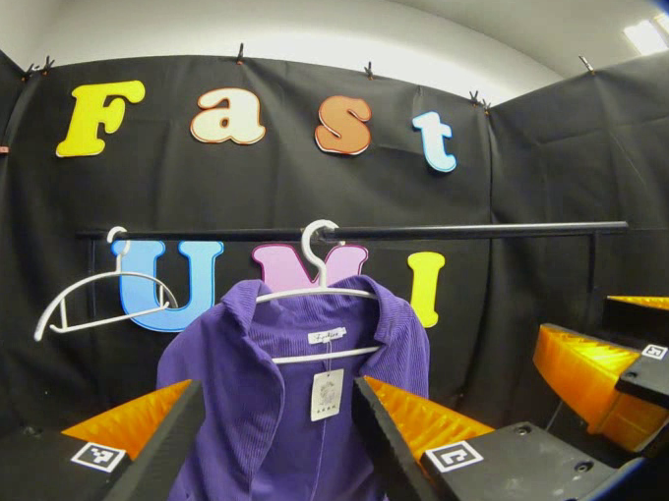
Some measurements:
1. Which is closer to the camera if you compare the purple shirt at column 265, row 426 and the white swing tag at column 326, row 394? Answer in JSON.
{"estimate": "purple shirt"}
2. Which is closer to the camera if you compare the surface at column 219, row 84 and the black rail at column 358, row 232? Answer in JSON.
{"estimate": "black rail at column 358, row 232"}
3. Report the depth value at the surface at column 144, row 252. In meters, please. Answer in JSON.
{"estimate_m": 0.774}
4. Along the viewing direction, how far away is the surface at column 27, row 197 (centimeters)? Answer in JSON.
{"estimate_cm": 62.5}
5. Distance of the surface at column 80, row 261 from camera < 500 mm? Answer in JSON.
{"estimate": false}
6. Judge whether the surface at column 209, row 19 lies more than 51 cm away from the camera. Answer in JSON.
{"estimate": true}
